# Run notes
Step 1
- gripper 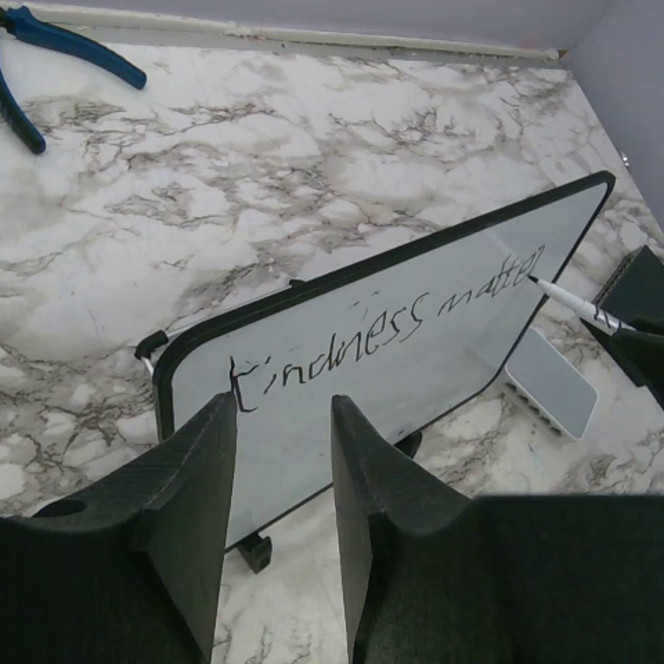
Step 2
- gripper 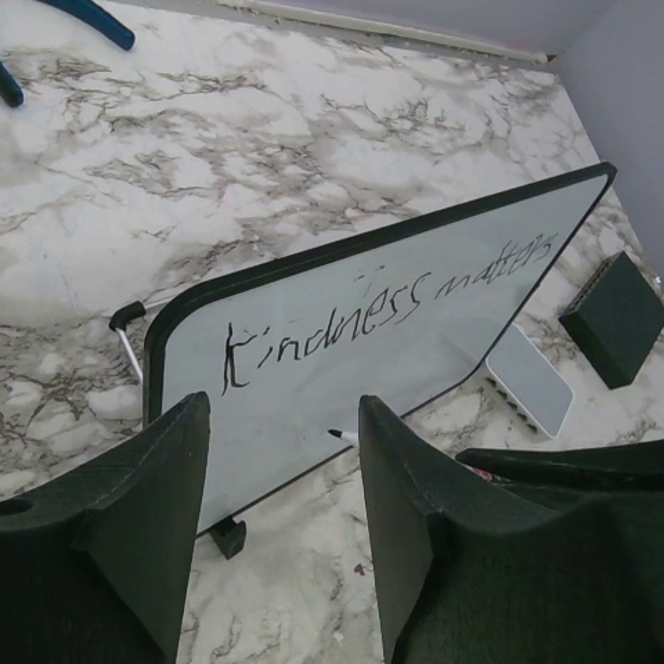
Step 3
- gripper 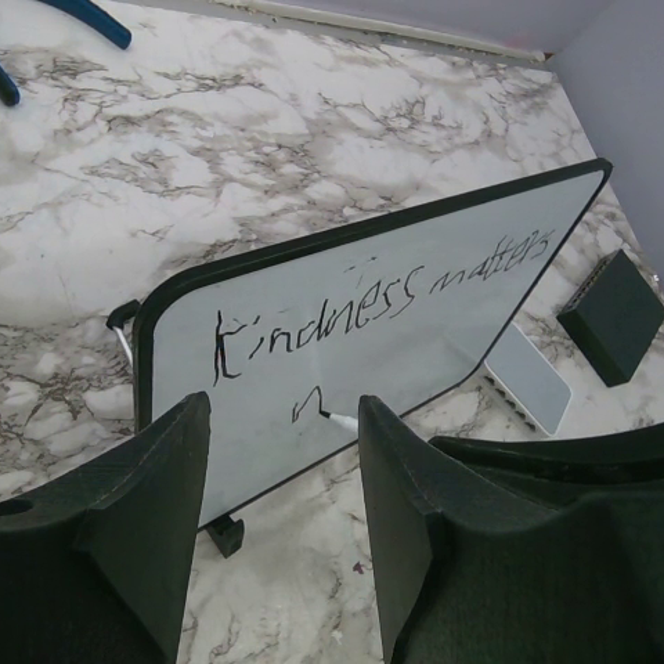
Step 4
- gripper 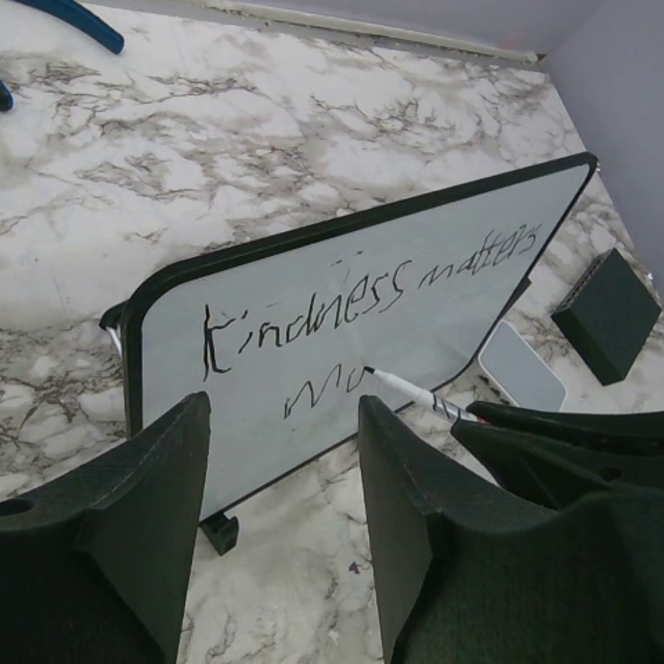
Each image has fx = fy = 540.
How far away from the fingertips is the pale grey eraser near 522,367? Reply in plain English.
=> Straight-line range from the fingertips to the pale grey eraser near 522,367: 42.1 cm.
